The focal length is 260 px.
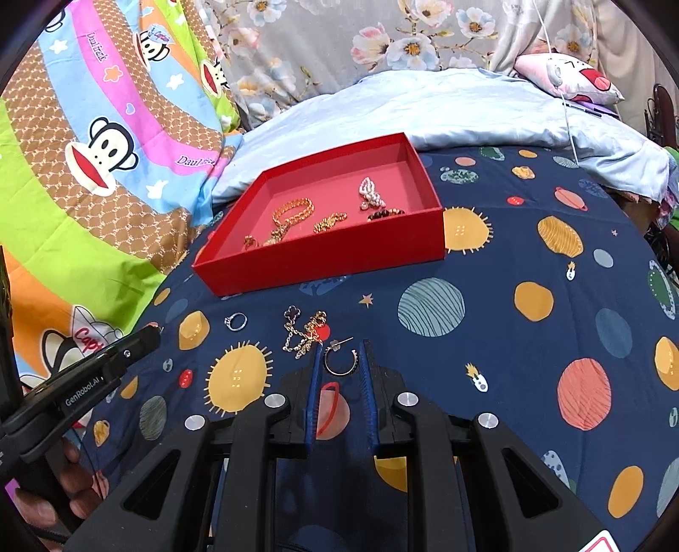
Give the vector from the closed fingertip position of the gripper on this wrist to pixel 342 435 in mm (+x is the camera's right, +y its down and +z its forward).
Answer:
(0, 54, 12)

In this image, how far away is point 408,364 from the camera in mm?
161

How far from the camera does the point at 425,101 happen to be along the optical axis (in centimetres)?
54.4

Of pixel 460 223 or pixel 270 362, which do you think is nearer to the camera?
pixel 270 362

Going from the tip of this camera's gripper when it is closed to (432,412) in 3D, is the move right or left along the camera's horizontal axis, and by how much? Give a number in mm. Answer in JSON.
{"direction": "right", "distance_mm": 27}

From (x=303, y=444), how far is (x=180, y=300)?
12.28 inches

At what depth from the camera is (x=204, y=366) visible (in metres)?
0.211

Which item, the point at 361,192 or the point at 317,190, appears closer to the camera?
the point at 361,192

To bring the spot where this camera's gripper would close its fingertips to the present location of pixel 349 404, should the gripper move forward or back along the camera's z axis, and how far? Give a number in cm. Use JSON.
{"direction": "forward", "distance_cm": 2.5}

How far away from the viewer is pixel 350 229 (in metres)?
0.193

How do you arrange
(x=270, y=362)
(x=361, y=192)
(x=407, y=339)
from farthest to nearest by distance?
(x=361, y=192) > (x=270, y=362) > (x=407, y=339)

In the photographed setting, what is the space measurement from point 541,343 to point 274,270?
0.222 meters

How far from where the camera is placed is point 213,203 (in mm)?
481

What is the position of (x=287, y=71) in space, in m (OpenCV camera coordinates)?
(-0.235, -0.937, 0.845)

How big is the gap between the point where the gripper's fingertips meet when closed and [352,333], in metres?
0.062

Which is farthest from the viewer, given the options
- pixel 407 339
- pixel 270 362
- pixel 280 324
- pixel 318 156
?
pixel 318 156

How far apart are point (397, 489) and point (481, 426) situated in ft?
0.273

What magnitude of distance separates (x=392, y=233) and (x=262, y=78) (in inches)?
46.45

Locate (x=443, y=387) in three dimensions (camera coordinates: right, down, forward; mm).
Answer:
(62, 61, 142)

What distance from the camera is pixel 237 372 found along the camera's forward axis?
0.196 metres

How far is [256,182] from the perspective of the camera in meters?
0.378

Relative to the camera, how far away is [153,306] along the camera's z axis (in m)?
0.321

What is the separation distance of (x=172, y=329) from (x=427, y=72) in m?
1.207

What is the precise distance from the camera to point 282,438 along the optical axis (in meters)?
0.066

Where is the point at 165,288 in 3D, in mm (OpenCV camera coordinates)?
(-274, 4, 345)

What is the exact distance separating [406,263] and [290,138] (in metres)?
0.509

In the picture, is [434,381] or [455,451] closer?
[455,451]
